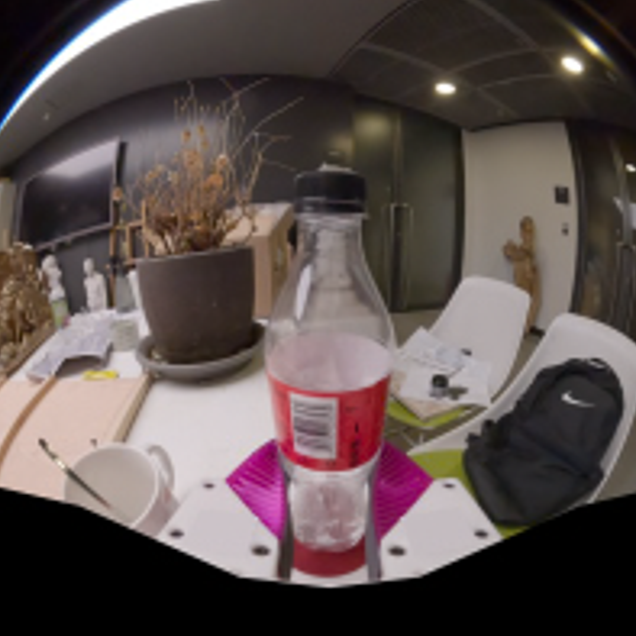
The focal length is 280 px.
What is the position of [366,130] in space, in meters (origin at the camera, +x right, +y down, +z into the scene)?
(0.513, -2.116, 2.622)

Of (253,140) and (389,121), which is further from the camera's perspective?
(389,121)

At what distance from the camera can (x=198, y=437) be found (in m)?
0.294

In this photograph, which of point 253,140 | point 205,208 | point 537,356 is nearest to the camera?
point 205,208

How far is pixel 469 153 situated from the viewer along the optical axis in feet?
9.916

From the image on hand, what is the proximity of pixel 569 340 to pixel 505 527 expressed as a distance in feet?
1.654

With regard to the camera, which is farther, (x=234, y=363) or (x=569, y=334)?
(x=569, y=334)

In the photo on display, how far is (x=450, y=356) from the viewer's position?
1010 millimetres

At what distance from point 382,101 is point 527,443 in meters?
3.584

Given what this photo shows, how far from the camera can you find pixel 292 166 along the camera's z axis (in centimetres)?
232.7

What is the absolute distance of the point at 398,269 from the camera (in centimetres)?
324.8

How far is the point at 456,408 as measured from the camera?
28.63 inches

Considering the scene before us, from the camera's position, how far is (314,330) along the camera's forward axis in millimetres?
93

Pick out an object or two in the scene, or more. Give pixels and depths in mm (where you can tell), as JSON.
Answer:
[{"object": "clear bottle", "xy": [330, 376]}, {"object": "backpack", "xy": [550, 443], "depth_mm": 378}]

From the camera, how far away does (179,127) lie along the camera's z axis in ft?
6.127

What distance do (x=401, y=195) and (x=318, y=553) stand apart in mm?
3389

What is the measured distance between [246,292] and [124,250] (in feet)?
7.543

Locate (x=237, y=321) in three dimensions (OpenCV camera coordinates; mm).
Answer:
(-134, 4, 457)
